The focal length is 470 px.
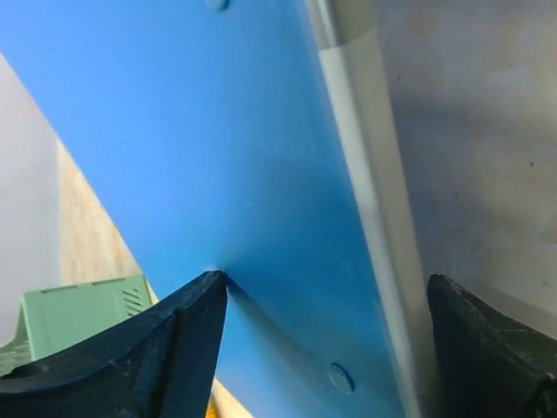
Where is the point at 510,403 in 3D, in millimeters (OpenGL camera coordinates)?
(40, -33, -76)

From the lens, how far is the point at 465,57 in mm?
144

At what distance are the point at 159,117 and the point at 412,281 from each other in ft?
0.250

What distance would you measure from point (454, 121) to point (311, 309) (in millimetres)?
81

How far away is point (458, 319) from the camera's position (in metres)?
0.107

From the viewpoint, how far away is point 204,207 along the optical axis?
129 mm

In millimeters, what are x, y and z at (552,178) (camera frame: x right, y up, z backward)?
(76, 9, -124)

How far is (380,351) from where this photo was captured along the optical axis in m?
0.095

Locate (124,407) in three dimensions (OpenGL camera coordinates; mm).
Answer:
(-25, -32, -77)

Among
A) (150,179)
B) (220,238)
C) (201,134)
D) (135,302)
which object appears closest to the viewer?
(201,134)

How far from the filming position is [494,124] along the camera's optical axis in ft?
0.449

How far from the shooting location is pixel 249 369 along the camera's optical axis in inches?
7.35

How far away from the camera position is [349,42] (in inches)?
2.59

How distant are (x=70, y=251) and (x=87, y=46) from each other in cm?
55.5

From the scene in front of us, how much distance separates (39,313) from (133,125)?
270 mm

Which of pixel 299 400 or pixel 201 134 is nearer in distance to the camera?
pixel 201 134

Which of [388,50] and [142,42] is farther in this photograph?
[388,50]

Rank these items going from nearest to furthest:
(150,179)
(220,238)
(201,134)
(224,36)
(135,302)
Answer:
1. (224,36)
2. (201,134)
3. (220,238)
4. (150,179)
5. (135,302)

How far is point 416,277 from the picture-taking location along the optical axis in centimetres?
8.6

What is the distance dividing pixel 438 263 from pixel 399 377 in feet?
0.234

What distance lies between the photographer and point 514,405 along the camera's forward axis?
74 millimetres

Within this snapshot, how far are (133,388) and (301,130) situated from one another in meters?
0.052

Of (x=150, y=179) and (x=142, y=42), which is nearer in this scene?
(x=142, y=42)
